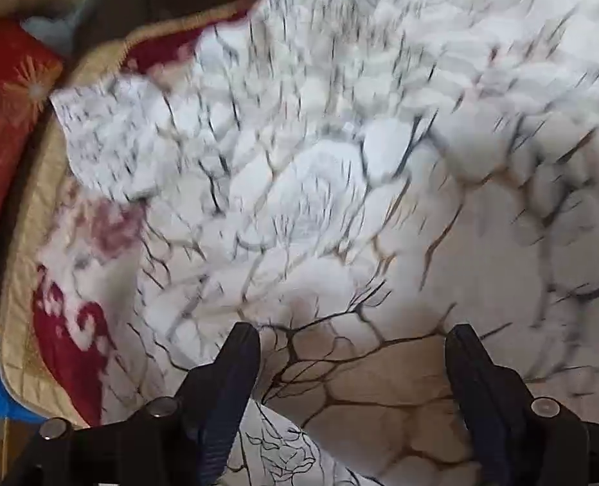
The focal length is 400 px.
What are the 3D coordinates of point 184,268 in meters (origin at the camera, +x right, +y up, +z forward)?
(-0.063, -0.014, 0.207)

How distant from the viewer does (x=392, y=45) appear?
0.185m

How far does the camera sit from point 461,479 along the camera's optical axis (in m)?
0.094

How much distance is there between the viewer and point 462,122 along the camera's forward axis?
0.144 m

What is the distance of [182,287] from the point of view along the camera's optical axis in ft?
0.663

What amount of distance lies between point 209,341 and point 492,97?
0.543 ft

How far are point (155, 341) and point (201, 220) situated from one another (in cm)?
7.3

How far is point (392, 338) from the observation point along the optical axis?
0.130 meters

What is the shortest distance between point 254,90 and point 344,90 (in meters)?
0.082

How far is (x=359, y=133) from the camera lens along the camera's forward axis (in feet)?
0.567

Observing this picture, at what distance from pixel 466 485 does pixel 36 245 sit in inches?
21.95

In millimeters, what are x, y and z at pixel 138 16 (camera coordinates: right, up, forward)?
(-259, 340, 496)

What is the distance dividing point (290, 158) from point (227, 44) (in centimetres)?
14.0

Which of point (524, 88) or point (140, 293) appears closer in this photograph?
point (524, 88)

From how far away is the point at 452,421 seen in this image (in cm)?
10.4

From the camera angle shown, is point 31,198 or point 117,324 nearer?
point 117,324

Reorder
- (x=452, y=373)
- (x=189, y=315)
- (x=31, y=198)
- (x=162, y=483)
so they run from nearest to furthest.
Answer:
1. (x=162, y=483)
2. (x=452, y=373)
3. (x=189, y=315)
4. (x=31, y=198)

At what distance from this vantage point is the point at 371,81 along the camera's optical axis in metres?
0.183

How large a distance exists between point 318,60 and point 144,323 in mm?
189

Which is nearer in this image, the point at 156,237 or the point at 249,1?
the point at 156,237

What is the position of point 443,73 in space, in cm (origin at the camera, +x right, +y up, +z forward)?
(6.4, 7.7, 15.8)

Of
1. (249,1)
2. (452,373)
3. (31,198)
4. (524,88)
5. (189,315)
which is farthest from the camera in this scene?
(31,198)

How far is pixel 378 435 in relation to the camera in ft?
0.376
